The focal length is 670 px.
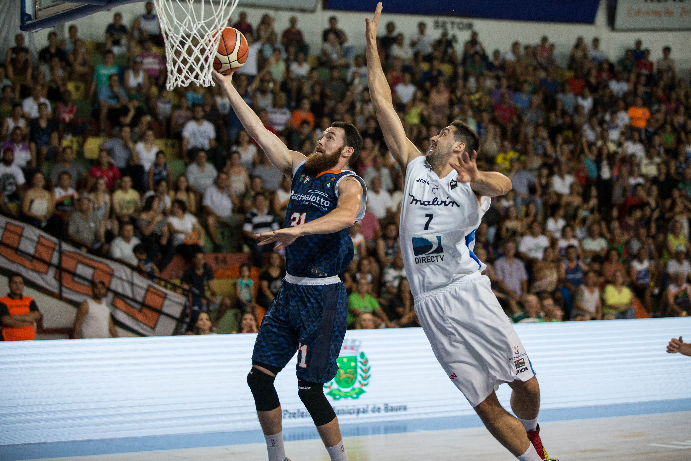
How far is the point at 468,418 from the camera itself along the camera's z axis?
24.7 feet

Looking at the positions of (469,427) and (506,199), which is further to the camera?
(506,199)

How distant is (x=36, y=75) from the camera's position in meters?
11.4

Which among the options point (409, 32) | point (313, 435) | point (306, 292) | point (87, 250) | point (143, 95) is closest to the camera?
point (306, 292)

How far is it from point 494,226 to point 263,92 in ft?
16.0

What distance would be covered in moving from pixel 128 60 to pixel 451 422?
29.7ft

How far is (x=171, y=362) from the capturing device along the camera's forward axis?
22.2ft

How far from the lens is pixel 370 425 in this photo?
23.5ft

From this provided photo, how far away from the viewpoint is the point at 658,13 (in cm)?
1786

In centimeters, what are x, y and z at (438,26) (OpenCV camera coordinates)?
(231, -507, 1673)

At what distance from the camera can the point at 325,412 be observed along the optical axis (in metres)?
4.32

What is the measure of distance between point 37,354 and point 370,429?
333 centimetres

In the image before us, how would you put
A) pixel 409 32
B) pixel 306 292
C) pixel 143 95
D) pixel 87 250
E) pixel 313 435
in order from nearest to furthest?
1. pixel 306 292
2. pixel 313 435
3. pixel 87 250
4. pixel 143 95
5. pixel 409 32

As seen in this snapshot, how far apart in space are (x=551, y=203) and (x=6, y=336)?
30.5 ft

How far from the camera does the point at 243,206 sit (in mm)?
10906

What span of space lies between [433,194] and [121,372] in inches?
153

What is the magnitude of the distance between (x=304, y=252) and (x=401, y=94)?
401 inches

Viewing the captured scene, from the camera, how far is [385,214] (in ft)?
37.6

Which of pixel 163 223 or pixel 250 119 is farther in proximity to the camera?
pixel 163 223

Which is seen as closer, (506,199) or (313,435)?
(313,435)

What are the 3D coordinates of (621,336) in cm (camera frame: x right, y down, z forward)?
(342, 132, 834)

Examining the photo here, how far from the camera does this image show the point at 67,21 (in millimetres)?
5480

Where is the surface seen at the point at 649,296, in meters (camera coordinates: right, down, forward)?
(5.24, 1.14, 11.61)
